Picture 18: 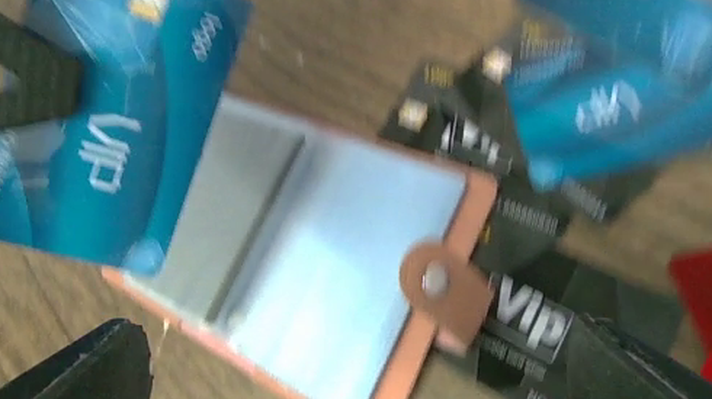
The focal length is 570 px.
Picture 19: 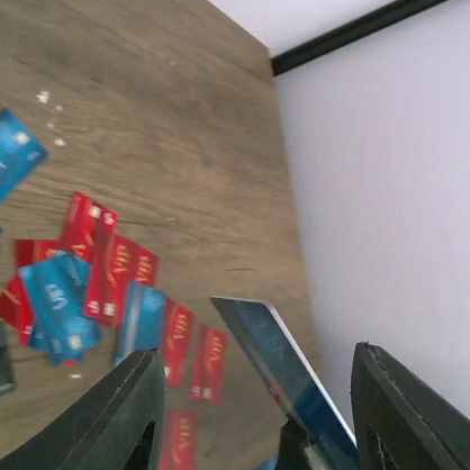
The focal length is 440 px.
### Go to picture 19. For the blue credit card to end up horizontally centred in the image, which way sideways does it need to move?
right

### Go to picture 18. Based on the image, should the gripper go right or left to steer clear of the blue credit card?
right

